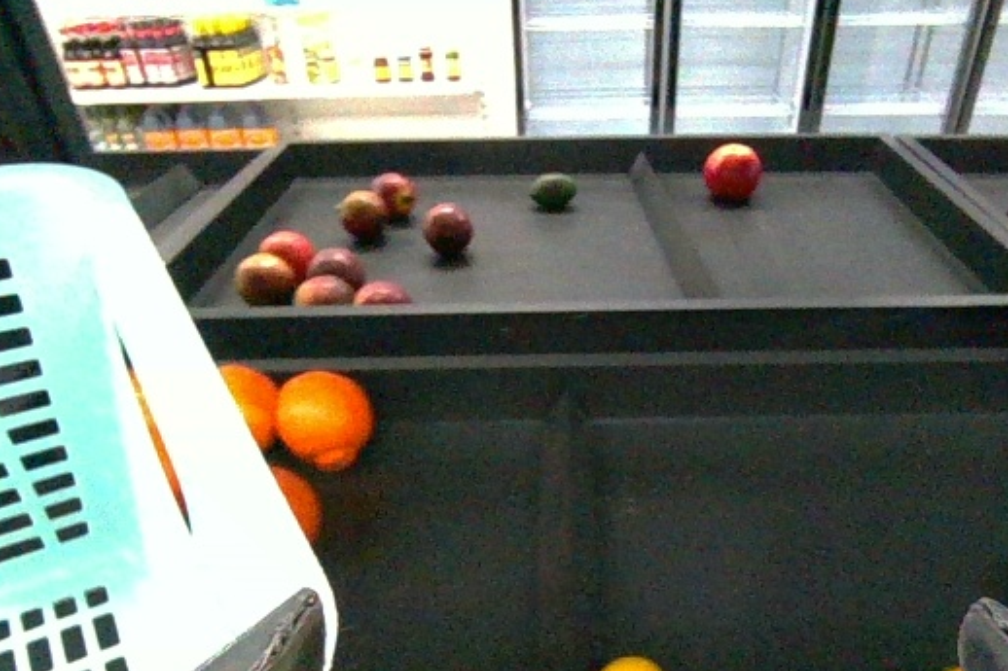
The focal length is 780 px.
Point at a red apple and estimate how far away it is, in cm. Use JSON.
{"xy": [732, 168], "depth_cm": 114.0}
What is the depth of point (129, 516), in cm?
39.8
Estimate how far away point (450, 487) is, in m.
0.710
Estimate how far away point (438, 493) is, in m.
0.696
